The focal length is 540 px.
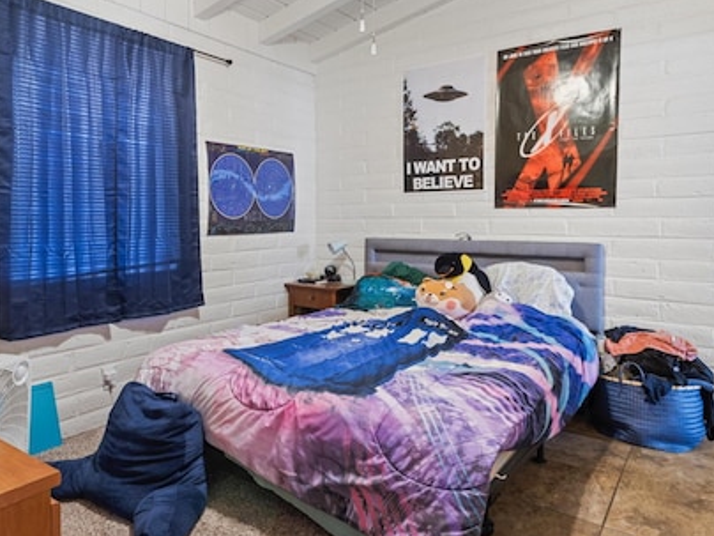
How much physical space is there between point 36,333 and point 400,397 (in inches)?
72.4

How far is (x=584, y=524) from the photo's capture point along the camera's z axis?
2195mm

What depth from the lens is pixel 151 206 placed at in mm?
3017

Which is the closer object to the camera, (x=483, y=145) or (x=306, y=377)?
(x=306, y=377)

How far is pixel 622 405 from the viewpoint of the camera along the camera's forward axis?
2985mm

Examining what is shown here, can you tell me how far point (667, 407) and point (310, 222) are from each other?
8.74ft

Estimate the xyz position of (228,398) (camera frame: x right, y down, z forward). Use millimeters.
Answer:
(-485, 488, 1993)

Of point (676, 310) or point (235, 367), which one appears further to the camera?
point (676, 310)

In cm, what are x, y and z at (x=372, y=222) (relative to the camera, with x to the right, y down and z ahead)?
(10, -35, 418)

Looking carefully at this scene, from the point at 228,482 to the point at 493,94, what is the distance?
2.86 m

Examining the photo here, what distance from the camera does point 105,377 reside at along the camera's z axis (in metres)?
2.89

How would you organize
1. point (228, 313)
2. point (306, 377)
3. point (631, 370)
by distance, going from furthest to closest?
1. point (228, 313)
2. point (631, 370)
3. point (306, 377)

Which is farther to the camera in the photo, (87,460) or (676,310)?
(676,310)

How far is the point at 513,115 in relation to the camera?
3590 millimetres

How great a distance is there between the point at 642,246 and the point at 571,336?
88 cm

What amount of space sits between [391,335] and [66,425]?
1785mm

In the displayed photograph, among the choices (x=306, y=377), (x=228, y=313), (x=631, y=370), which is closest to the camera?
(x=306, y=377)

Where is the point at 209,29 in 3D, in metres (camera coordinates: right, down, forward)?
(-0.96, -1.54, 3.36)

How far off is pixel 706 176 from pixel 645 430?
1398 millimetres

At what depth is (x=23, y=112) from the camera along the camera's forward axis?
2.40m

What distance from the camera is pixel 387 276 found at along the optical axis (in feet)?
12.3

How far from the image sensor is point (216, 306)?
141 inches

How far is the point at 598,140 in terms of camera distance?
337 centimetres
